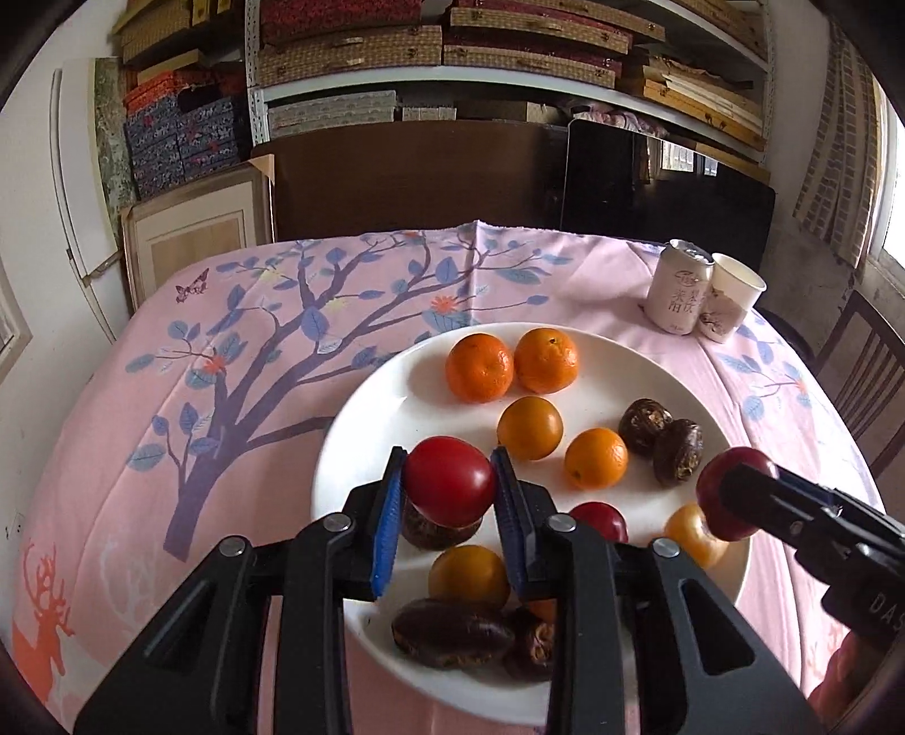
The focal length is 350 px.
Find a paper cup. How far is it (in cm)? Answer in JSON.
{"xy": [733, 292], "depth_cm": 25.9}
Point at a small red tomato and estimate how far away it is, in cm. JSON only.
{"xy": [447, 478], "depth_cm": 10.1}
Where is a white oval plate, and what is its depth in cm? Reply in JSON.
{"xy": [406, 404], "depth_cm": 22.0}
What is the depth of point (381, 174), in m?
0.870
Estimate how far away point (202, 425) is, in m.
0.217
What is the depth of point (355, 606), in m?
0.117
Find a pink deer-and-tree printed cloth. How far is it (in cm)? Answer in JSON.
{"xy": [193, 437], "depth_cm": 20.7}
